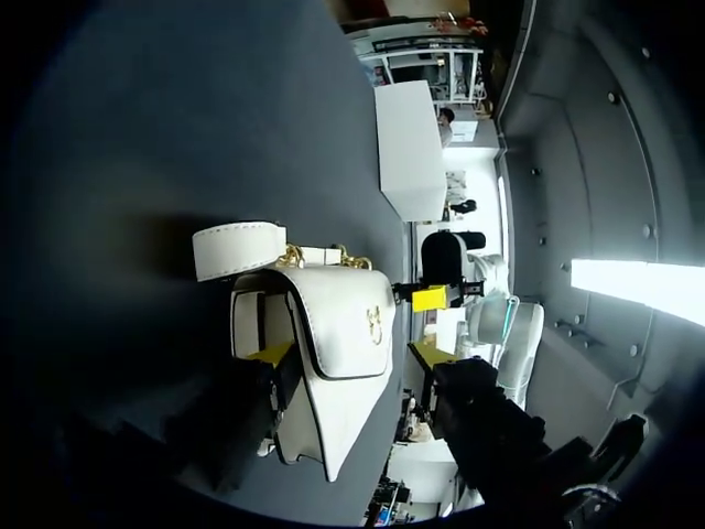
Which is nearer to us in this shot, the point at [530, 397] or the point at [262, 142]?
The point at [262, 142], by the look of it.
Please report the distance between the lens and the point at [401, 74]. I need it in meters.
Roughly 2.60 m from the viewpoint.
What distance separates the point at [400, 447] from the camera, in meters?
Approximately 3.71 m.
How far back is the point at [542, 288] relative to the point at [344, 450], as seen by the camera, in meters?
The point at [542, 288] sits 3.14 m further back.
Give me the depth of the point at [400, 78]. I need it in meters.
The depth is 2.68 m.
